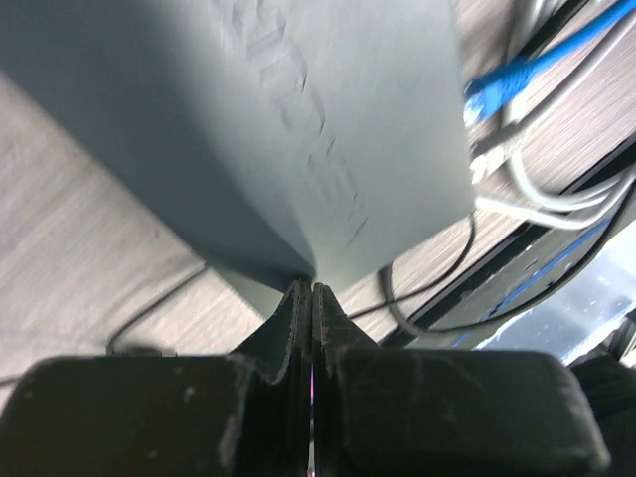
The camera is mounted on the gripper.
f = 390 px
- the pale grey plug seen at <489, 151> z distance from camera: 0.16 m
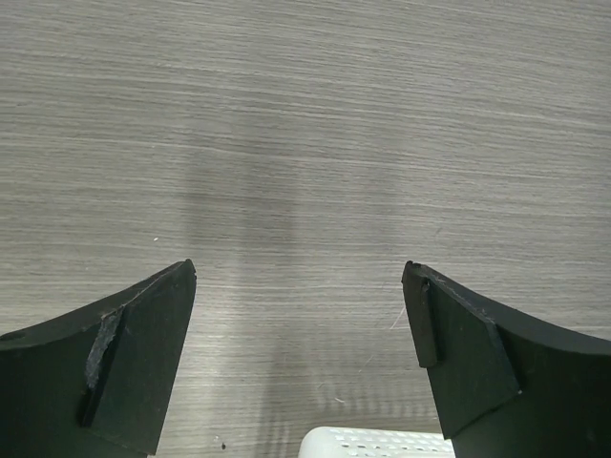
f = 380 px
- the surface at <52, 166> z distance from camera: 0.25 m
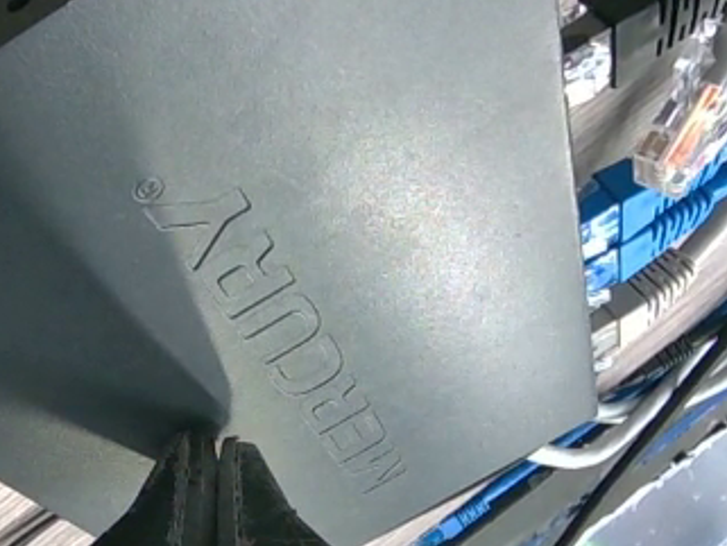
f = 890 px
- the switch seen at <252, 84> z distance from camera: 0.10 m
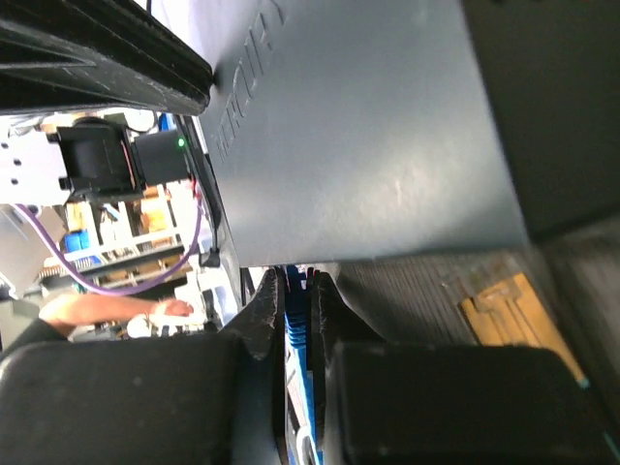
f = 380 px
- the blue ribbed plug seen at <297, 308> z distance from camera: 0.13 m
